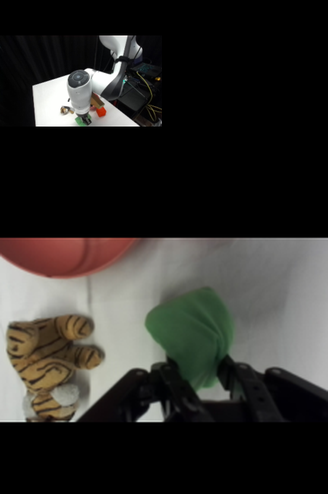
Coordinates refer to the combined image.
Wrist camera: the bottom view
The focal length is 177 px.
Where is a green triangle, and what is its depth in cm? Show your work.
Pixel: (194, 338)
Edges: (172, 299), (219, 361)
Size in pixels = sqrt((219 - 172)**2 + (361 - 299)**2) = 78 px
Actual size ~ 6.4 cm
Depth = focal length * actual size / size in pixels = 177 * 6.4 / 78 = 14.5 cm
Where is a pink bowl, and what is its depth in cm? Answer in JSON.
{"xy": [62, 256], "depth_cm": 18.6}
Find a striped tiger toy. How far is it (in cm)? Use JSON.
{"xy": [51, 358], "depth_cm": 18.2}
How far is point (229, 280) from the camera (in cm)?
19.5
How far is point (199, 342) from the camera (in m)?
0.14
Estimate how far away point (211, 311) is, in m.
0.14
